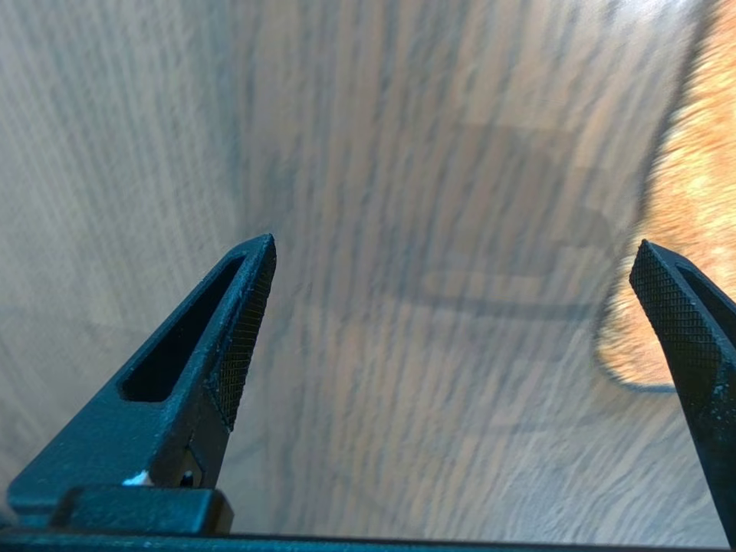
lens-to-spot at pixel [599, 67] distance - 12 cm
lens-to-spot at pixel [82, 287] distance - 21 cm
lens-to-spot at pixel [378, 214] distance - 16 cm
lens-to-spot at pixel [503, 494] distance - 22 cm
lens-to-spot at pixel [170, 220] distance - 18 cm
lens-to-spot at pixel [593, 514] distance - 22 cm
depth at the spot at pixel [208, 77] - 15 cm
